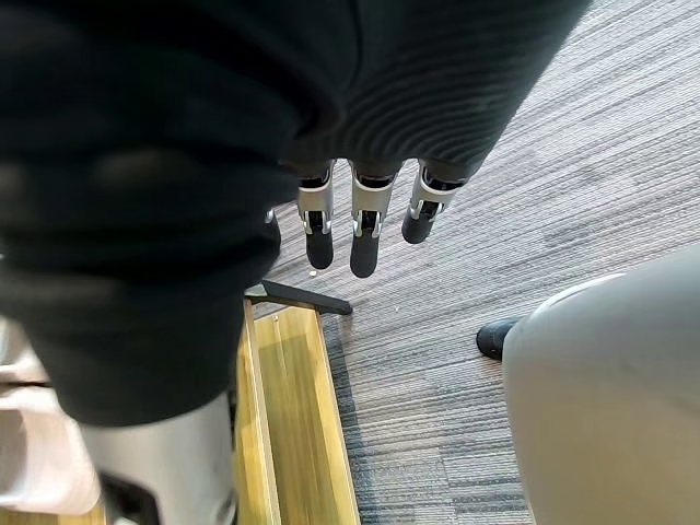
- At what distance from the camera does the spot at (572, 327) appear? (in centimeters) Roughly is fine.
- 15 centimeters
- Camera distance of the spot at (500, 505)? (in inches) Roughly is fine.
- 19 inches
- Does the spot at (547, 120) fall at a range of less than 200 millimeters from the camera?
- no
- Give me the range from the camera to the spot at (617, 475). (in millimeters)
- 130 millimeters
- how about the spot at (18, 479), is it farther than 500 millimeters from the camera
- no
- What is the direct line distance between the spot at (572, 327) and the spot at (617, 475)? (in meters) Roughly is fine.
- 0.06 meters
